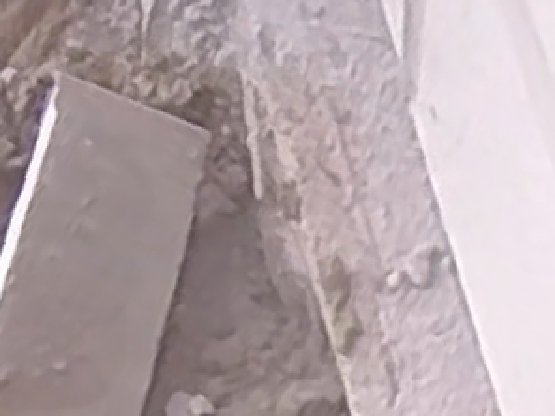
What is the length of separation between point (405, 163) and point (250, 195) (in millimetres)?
100

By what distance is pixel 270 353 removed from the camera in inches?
22.60

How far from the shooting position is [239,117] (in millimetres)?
589

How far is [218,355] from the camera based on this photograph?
576 mm

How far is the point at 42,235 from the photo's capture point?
0.548 metres

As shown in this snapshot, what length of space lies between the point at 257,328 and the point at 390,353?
0.346ft

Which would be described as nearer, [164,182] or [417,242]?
[417,242]

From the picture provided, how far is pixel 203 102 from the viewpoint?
59.3cm

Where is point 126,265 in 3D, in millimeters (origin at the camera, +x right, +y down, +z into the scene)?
(-66, 25, 566)

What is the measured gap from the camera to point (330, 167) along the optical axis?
0.518 metres

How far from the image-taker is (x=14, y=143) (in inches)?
23.59

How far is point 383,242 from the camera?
0.503 m

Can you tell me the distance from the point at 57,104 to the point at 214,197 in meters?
0.083

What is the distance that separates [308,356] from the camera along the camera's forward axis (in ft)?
1.880

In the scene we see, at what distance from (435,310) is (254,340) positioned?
11.4 cm

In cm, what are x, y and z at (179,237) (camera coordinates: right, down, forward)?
(-4.4, 1.3, 57.8)

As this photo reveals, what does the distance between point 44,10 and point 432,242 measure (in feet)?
0.792

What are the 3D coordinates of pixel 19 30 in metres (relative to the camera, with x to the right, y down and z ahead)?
(-0.125, -0.086, 0.623)

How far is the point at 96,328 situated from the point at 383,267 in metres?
0.135

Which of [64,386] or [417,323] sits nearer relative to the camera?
[417,323]

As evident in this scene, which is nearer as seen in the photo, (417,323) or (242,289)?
(417,323)
